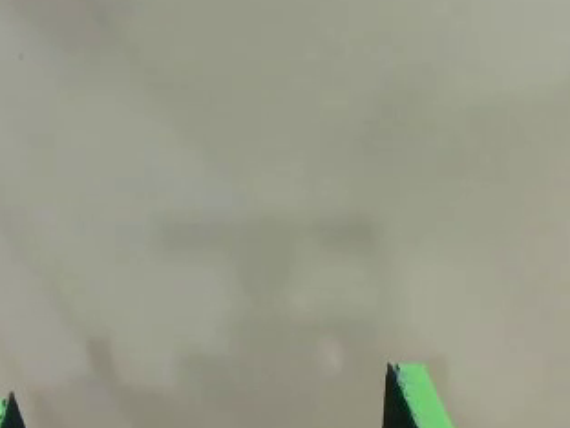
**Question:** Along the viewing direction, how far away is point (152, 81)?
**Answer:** 9.9 in

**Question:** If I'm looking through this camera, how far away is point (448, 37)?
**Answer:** 10.0 in

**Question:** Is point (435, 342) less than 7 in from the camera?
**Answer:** no

